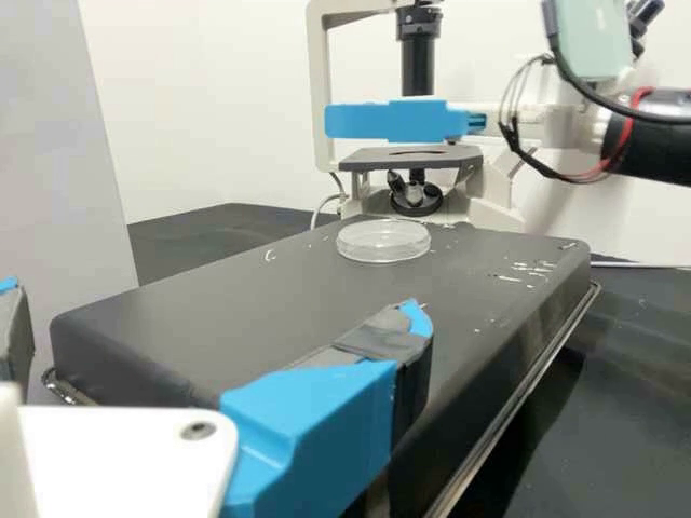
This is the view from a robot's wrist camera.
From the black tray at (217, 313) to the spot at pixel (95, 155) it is 147 mm.
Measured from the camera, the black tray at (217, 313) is 287 mm away.
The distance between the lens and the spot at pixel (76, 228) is 327 mm.
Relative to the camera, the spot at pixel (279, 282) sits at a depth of 339 mm.
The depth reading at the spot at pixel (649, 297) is 514 mm.
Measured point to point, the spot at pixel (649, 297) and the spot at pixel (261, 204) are 800 mm apart.
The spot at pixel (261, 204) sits 1109 mm from the camera.
